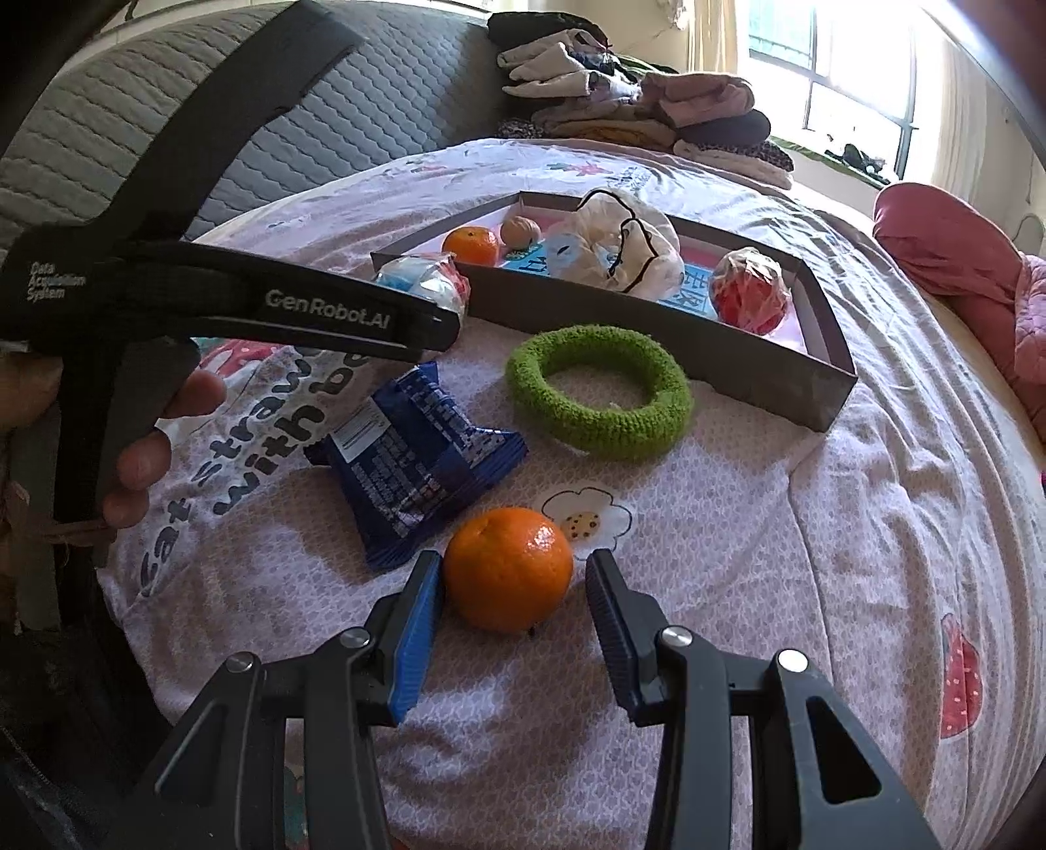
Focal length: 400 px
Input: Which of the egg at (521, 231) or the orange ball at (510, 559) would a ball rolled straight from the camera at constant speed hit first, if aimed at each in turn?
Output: The orange ball.
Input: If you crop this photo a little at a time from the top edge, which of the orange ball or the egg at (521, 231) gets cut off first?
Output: The egg.
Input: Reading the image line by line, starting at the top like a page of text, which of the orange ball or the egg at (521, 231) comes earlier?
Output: The egg.
